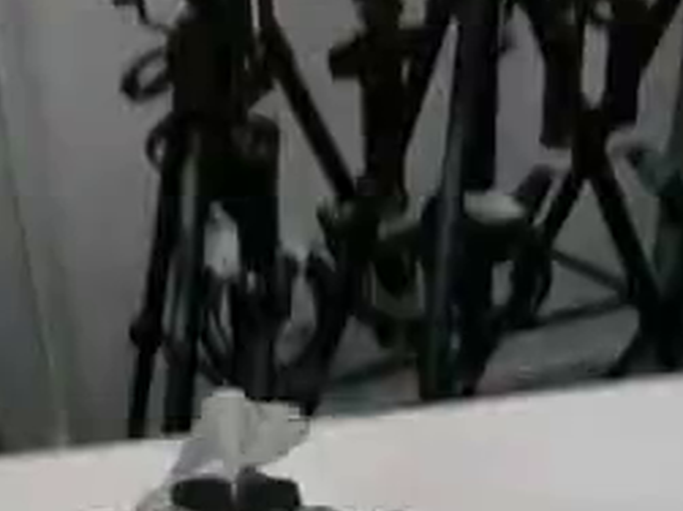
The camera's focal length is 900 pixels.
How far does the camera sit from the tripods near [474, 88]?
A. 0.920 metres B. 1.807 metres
A.

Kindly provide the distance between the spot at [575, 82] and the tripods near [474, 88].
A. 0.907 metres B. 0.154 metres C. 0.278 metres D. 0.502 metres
B.

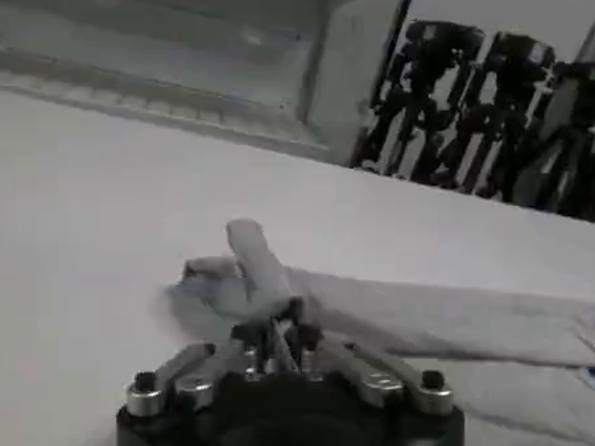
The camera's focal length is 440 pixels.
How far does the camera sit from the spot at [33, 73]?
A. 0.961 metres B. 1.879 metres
A.

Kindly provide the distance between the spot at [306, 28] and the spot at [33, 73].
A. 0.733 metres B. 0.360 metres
A.

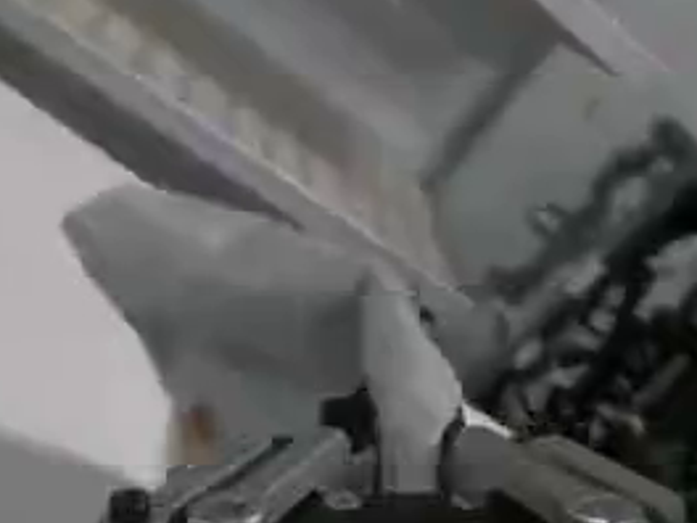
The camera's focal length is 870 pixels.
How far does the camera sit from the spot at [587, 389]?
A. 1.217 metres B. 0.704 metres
A.

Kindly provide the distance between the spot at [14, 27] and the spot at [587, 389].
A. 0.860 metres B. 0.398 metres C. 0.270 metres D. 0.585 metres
A.

